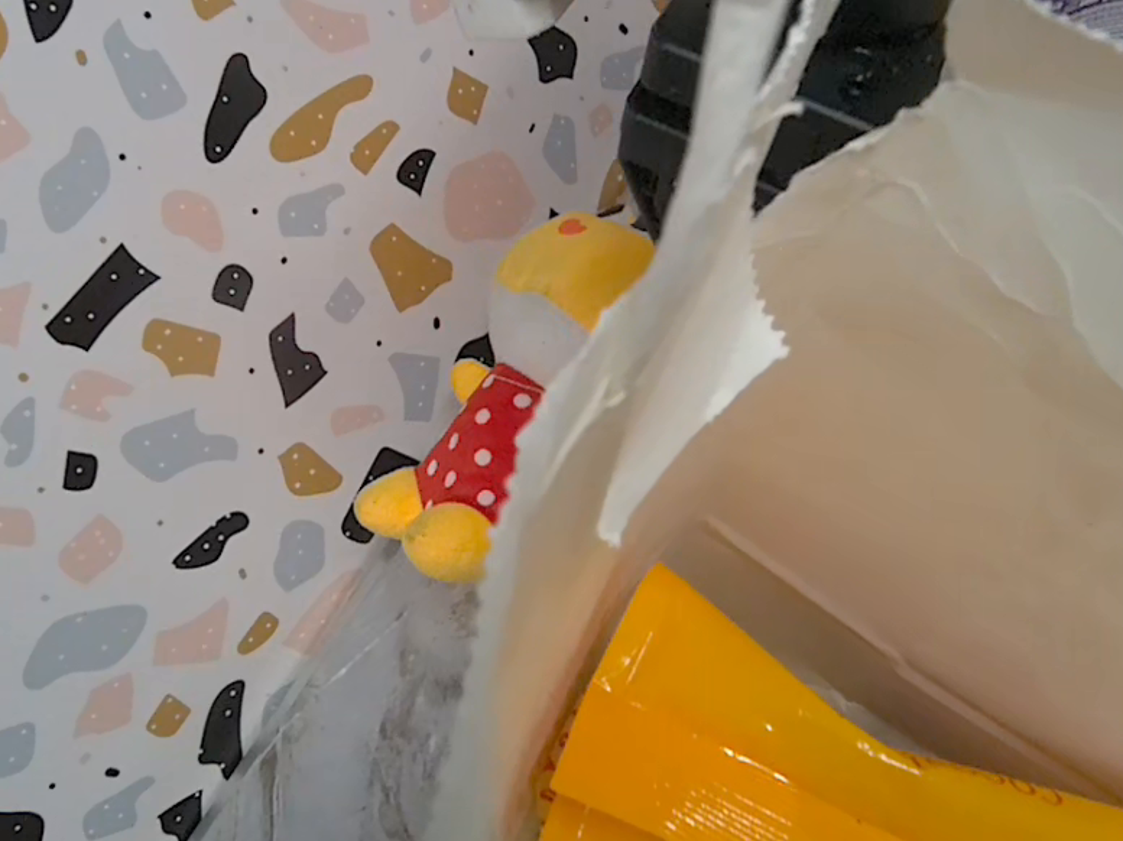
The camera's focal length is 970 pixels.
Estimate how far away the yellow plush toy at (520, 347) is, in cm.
42.6
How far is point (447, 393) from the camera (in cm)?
59.2
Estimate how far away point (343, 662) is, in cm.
52.4
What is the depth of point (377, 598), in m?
0.533
